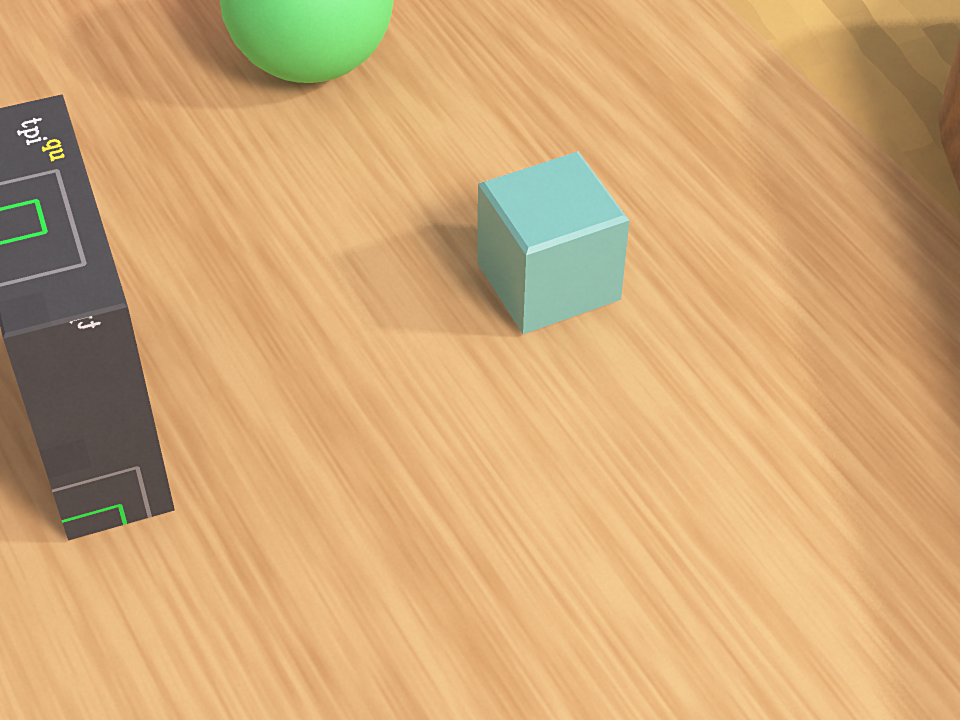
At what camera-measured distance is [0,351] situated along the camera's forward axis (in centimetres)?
48.7

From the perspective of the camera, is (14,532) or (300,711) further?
(14,532)

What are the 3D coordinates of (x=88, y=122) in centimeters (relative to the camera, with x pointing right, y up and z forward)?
(-12.8, 7.8, 55.1)

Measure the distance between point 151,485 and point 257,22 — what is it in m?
0.166

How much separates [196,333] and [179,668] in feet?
0.365

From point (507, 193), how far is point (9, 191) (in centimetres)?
14.1

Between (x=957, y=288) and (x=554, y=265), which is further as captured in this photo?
(x=957, y=288)

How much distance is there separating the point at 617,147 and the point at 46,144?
0.647 ft

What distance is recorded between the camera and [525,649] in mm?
425

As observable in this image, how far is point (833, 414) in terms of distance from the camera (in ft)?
1.556

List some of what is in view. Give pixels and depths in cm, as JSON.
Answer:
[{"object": "box", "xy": [72, 330], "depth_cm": 38.7}]

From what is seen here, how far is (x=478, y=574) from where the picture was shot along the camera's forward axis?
1.441 feet

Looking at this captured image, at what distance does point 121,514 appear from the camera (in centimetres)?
44.4

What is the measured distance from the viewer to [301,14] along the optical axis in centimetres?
52.3

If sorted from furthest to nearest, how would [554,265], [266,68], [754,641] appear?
[266,68]
[554,265]
[754,641]

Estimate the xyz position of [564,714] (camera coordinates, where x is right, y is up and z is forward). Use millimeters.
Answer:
(21, -87, 413)

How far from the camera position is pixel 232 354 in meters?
0.487

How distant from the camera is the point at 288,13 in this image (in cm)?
52.3
